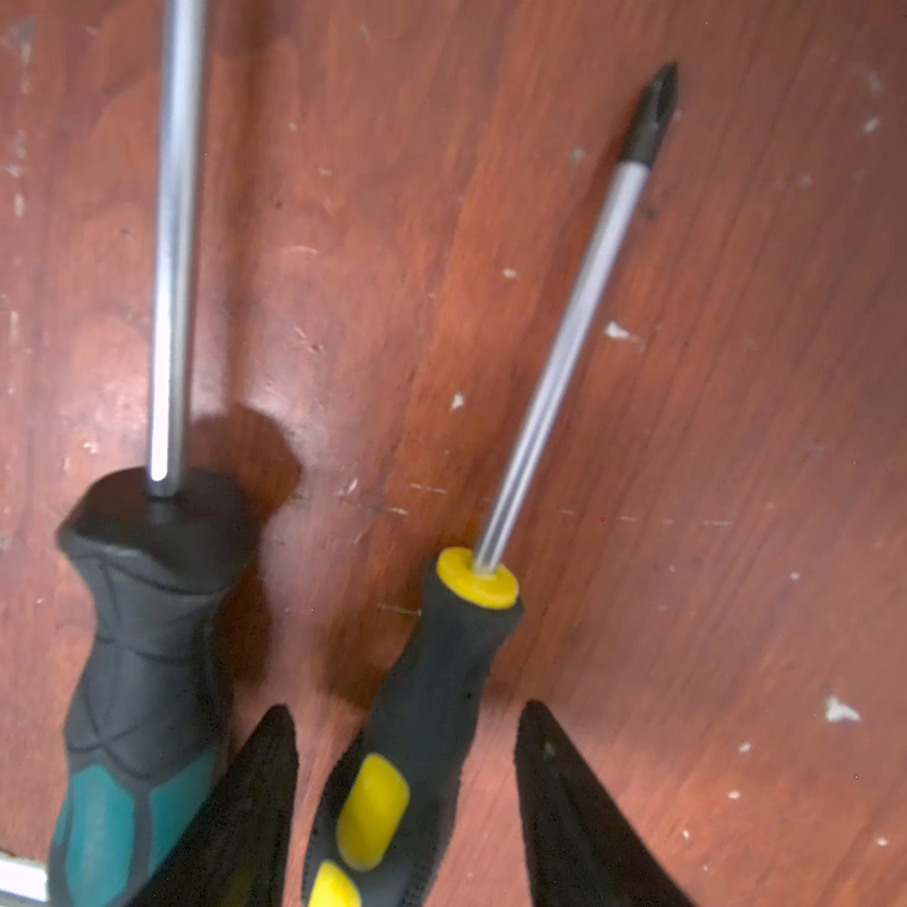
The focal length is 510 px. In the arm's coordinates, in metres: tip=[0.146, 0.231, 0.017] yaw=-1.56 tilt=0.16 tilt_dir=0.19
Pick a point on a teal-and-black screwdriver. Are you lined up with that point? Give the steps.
Teal-and-black screwdriver: at (149, 628)
Spot straight below the gripper: (419, 737)
Gap right in the image ~ -0.041 m
Gap up in the image ~ 0.030 m
Image right, in the arm's axes = (cos(yaw), sin(yaw)) = (cos(-1.56), sin(-1.56)) = (0.011, -1.000)
Image up, in the arm's axes = (-sin(yaw), cos(yaw)) = (1.000, 0.011)
Move = gap right * image right + gap up * image up = -0.041 * (0.011, -1.000) + 0.030 * (1.000, 0.011) = (0.030, 0.041) m
Target = tip + move = (0.146, 0.231) + (0.030, 0.041) = (0.176, 0.272) m
Length of the move = sqrt(0.030**2 + 0.041**2) = 0.051 m
Lined up (within 0.02 m)? 0.051 >= 0.02, so no
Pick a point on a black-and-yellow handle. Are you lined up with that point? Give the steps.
Black-and-yellow handle: at (464, 628)
Spot straight below the gripper: (419, 737)
Gap right in the image ~ 0.007 m
Gap up in the image ~ 0.025 m
Image right, in the arm's axes = (cos(yaw), sin(yaw)) = (cos(-1.56), sin(-1.56)) = (0.011, -1.000)
Image up, in the arm's axes = (-sin(yaw), cos(yaw)) = (1.000, 0.011)
Move = gap right * image right + gap up * image up = 0.007 * (0.011, -1.000) + 0.025 * (1.000, 0.011) = (0.025, -0.007) m
Target = tip + move = (0.146, 0.231) + (0.025, -0.007) = (0.171, 0.224) m
Length of the move = sqrt(0.025**2 + (-0.007)**2) = 0.026 m
Lined up (within 0.02 m)? 0.026 >= 0.02, so no
